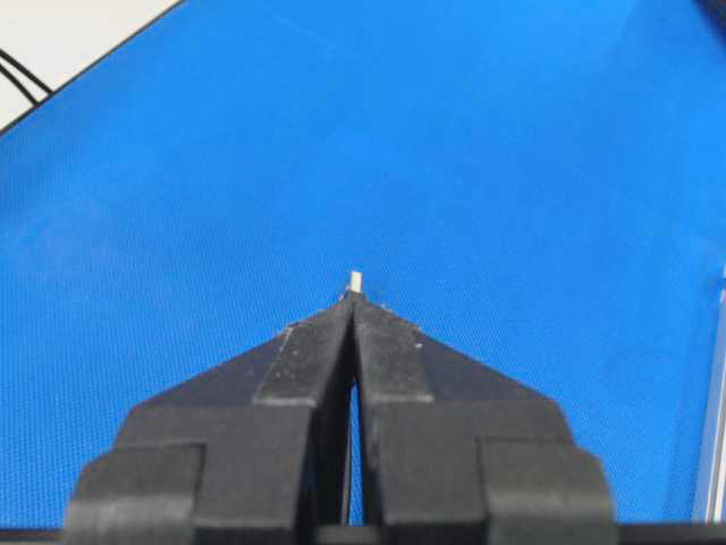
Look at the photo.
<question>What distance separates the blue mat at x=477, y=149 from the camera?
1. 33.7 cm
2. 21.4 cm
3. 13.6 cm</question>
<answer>1. 33.7 cm</answer>
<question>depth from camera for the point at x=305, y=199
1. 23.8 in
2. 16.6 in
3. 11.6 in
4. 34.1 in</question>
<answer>3. 11.6 in</answer>
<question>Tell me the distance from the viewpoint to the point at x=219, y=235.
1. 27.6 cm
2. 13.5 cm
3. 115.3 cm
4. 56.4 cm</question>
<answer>1. 27.6 cm</answer>
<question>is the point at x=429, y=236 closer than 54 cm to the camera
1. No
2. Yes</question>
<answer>2. Yes</answer>
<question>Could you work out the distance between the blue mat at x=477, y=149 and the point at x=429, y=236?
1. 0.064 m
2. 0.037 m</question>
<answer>1. 0.064 m</answer>
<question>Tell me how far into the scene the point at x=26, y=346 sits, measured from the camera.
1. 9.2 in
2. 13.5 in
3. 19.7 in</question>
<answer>1. 9.2 in</answer>
